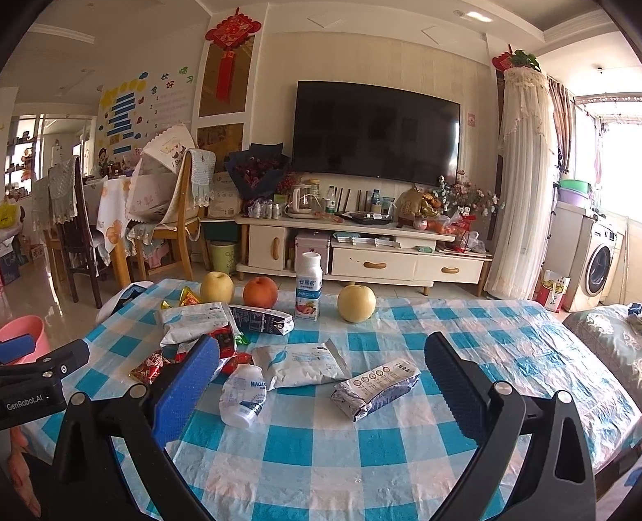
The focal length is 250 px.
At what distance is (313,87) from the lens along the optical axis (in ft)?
4.876

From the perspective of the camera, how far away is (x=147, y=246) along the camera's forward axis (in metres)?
1.516

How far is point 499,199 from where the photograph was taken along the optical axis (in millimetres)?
1465

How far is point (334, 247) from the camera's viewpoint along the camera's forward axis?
156.5cm

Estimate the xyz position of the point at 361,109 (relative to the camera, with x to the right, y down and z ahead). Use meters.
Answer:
(0.277, -1.058, 1.522)

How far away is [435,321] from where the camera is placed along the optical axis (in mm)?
521

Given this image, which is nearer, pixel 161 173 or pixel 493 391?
pixel 493 391

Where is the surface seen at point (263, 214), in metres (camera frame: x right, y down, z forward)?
(-0.362, -0.291, 1.552)

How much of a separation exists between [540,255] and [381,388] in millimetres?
1822

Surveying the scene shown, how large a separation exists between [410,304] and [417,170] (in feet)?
4.501

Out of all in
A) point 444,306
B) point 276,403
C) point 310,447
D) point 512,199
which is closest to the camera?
point 310,447

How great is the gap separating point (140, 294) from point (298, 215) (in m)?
1.157

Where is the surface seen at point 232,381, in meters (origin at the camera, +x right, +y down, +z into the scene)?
(-0.118, 0.160, 0.294)

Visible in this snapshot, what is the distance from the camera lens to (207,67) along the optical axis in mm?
1467

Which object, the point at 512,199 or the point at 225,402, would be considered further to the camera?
the point at 512,199

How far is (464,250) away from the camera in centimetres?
153.3

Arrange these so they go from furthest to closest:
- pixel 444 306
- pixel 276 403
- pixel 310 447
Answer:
1. pixel 444 306
2. pixel 276 403
3. pixel 310 447

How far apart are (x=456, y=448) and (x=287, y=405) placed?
0.775ft

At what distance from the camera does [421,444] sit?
23.5 centimetres

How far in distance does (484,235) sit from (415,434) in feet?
6.059

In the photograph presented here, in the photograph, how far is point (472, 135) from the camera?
154.8 centimetres

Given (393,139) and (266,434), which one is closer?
(266,434)

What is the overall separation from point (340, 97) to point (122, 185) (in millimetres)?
1535
